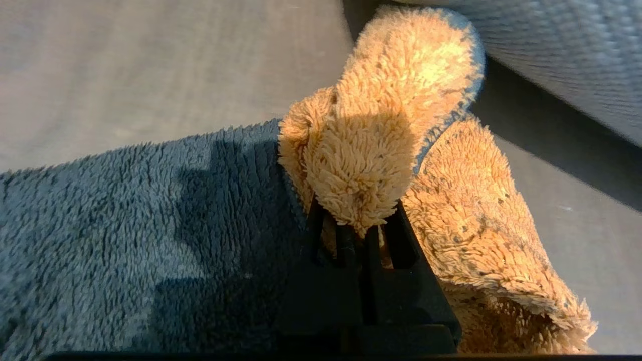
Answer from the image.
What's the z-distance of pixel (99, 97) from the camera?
0.129 m

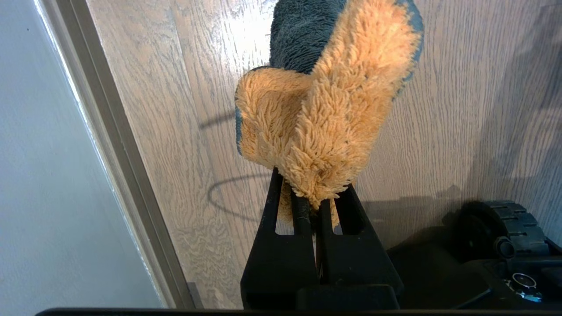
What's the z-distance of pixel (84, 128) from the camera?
0.421 m

